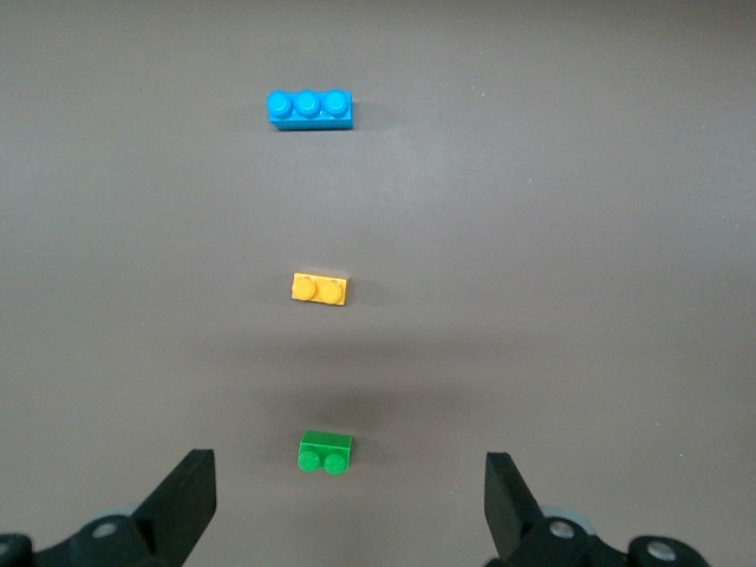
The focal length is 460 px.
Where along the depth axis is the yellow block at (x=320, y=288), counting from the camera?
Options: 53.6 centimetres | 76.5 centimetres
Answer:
53.6 centimetres
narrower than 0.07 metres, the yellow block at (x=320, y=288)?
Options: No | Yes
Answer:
Yes
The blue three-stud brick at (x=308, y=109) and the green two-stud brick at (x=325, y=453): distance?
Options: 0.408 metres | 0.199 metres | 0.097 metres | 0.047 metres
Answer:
0.408 metres
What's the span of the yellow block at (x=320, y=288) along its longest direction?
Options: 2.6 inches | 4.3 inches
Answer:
2.6 inches
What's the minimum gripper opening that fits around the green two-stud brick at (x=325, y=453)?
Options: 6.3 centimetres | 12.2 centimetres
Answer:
6.3 centimetres
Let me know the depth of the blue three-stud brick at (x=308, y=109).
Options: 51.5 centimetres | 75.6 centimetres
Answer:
51.5 centimetres
